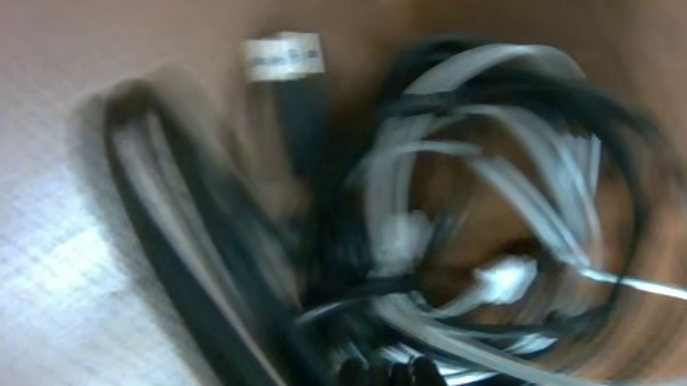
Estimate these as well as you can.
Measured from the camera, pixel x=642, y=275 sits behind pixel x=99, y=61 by 41 mm.
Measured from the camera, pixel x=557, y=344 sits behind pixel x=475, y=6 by 25 mm.
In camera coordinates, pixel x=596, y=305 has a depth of 173 mm.
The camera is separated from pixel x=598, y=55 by 155 mm.
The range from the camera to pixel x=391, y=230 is 153 mm.
